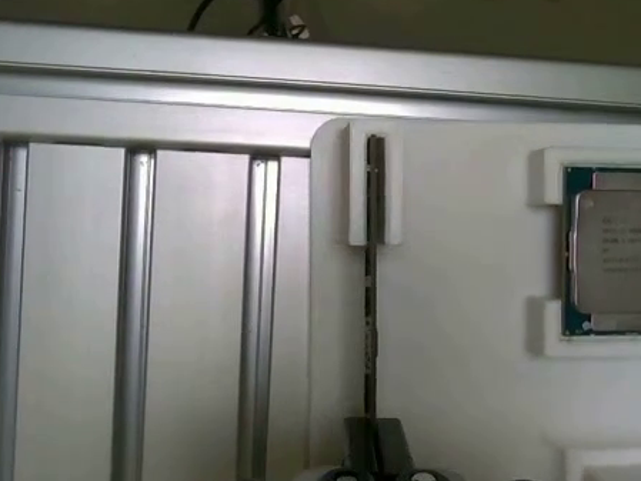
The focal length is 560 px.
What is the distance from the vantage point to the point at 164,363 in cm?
18.2

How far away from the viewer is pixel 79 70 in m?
0.179

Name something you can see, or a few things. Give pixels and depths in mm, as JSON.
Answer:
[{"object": "CPU", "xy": [631, 250], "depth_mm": 168}, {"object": "white holder", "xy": [476, 360], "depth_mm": 179}, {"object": "raised white clip", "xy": [394, 183], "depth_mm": 155}, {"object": "ram", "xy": [373, 304], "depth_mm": 169}, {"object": "ribbed aluminium counter", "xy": [60, 334], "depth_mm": 180}]

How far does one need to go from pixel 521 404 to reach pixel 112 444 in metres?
0.132

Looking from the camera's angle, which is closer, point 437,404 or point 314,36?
point 437,404

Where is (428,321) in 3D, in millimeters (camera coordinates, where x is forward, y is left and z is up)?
(178, -34, -26)

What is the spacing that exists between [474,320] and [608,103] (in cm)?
9.0

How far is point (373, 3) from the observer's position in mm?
1041

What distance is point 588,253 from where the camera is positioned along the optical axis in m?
0.168

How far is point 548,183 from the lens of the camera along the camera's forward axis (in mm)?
171

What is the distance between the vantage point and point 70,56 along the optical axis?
0.178 metres

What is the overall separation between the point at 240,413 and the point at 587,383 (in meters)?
0.113

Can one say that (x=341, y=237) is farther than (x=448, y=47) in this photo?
No

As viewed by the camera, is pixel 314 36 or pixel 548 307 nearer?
pixel 548 307

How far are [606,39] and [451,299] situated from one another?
1.103m

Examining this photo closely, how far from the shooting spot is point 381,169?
6.13 inches

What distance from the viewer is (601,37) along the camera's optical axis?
1063 mm

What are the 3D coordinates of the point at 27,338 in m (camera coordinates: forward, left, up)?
(0.179, 0.092, -0.031)
